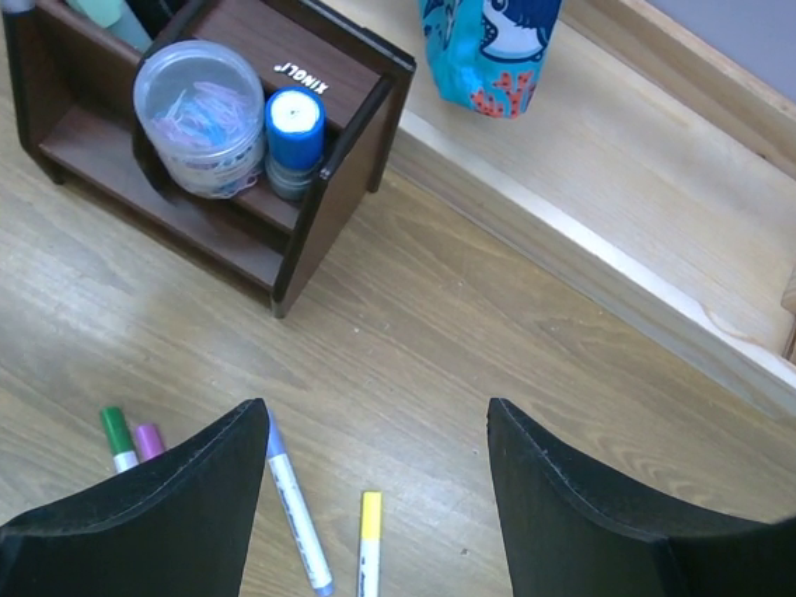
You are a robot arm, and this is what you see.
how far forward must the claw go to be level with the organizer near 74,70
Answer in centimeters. 24.1
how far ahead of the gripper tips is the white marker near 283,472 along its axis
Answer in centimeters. 8.2
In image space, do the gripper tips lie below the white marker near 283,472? no
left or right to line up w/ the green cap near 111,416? left
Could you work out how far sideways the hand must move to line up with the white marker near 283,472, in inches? left: 2.6
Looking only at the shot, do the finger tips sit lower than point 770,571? no
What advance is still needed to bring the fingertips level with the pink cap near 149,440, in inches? 3.6
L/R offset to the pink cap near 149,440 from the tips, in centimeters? left: 14.9
